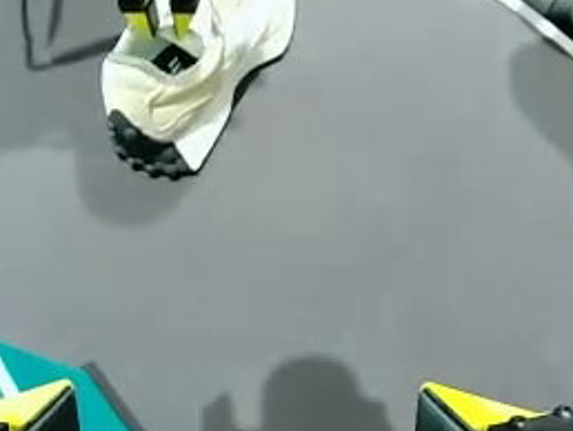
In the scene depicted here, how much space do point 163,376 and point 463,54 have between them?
436 millimetres

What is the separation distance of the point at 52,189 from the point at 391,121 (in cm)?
32.0

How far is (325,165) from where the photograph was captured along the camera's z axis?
1.329 ft

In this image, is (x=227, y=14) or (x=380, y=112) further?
(x=380, y=112)

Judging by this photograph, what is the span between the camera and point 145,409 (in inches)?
12.44

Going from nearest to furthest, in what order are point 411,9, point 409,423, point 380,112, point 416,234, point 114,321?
point 409,423
point 114,321
point 416,234
point 380,112
point 411,9

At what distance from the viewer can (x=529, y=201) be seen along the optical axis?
1.297 ft

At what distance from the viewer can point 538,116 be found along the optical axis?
438 mm

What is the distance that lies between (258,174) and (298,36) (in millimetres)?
173

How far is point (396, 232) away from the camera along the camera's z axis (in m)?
0.380

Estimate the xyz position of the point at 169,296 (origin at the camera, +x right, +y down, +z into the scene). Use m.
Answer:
(-0.090, 0.063, 0.354)

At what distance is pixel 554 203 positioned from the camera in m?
0.395

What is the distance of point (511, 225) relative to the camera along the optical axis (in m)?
0.384

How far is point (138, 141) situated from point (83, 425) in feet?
0.743

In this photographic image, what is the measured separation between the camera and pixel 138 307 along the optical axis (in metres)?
0.349

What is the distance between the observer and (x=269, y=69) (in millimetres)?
450

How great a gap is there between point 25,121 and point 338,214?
1.071 feet

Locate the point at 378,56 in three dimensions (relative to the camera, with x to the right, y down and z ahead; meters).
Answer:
(0.096, -0.164, 0.462)

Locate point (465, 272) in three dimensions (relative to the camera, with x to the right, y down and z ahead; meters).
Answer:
(0.147, 0.046, 0.366)

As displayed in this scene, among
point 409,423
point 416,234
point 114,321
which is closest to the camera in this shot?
point 409,423

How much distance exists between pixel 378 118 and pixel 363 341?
8.05 inches

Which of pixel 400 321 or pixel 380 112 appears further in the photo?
pixel 380 112

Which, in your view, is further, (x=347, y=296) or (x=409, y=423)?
(x=347, y=296)
